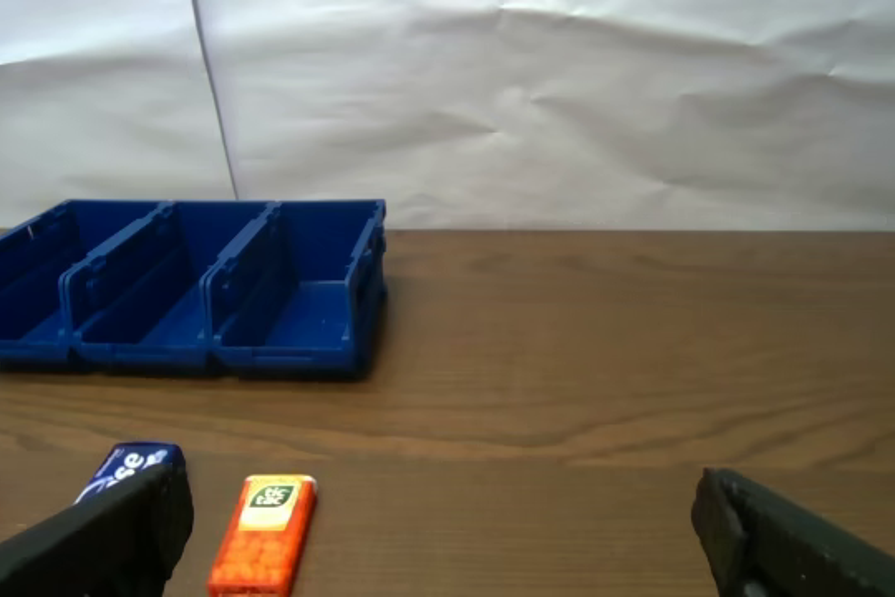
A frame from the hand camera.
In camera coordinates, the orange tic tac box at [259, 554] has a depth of 25.4 cm.
